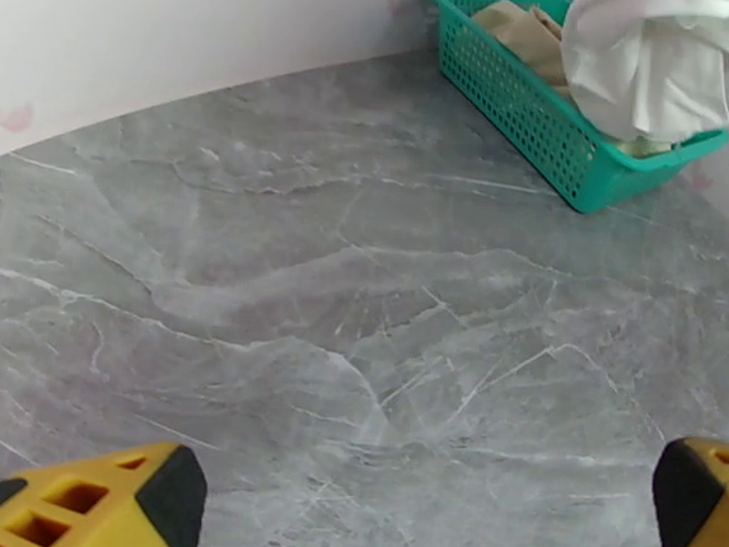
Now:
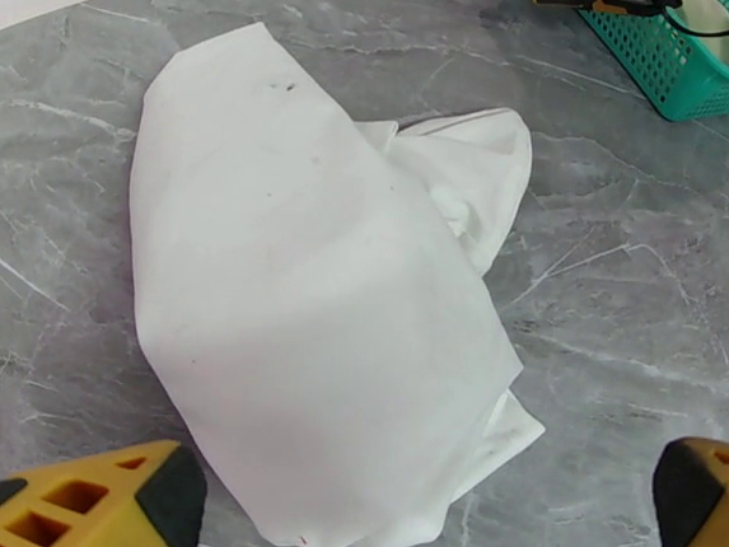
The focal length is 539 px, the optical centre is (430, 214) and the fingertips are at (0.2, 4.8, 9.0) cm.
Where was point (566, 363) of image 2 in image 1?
[504, 469]
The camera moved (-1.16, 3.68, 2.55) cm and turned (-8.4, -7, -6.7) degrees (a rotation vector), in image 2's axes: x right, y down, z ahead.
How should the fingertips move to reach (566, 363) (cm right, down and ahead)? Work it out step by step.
In image 1: (504, 469)
Lens distortion: too large to triangulate
Depth ~ 32.0 cm
Right of the camera ~ 8.6 cm
Down from the camera ~ 9.3 cm
From the fingertips = (right, down, depth) - fingertips = (8.6, 9.3, 32.0) - (0.2, 4.8, 9.0) = (8.4, 4.5, 23.0) cm
Would closing now pinch that exact spot? no
